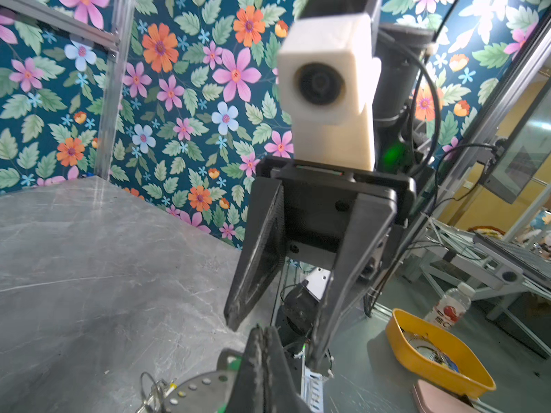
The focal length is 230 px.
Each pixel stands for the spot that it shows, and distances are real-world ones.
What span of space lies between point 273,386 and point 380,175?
127 mm

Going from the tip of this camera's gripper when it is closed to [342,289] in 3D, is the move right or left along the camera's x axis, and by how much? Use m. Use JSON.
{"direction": "right", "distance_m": 0.038}

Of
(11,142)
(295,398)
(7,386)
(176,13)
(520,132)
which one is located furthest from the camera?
(176,13)

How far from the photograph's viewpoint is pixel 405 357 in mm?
590

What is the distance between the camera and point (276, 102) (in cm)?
67.5

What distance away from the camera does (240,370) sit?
0.228ft

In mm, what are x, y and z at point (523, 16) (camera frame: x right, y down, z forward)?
(548, -393, 542)

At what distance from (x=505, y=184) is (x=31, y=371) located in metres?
0.959

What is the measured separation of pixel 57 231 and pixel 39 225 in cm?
3.8

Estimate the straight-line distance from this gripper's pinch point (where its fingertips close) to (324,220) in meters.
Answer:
0.085

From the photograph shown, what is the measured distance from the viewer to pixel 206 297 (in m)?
0.534

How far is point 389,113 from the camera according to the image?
0.182 meters

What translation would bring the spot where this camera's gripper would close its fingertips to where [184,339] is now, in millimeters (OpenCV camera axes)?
(-167, 183, 333)

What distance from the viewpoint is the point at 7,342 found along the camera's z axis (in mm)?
312

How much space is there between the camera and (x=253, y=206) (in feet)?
0.489

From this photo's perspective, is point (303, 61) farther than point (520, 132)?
No

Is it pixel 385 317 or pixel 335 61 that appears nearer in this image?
pixel 335 61

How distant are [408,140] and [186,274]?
533 millimetres

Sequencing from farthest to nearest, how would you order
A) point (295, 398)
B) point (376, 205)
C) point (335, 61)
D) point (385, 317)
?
point (385, 317) → point (376, 205) → point (335, 61) → point (295, 398)

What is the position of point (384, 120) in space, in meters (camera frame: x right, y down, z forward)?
(0.085, -0.062, 0.185)

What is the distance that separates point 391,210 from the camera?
129 mm

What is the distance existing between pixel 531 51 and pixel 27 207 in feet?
3.964

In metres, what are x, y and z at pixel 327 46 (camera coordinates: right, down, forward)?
(0.019, -0.054, 0.085)

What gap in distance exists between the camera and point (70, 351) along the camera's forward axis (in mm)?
336

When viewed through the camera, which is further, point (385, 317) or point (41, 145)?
point (385, 317)

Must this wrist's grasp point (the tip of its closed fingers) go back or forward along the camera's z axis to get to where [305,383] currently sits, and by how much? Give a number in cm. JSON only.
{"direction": "back", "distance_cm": 2.8}

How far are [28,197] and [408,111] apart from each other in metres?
0.822
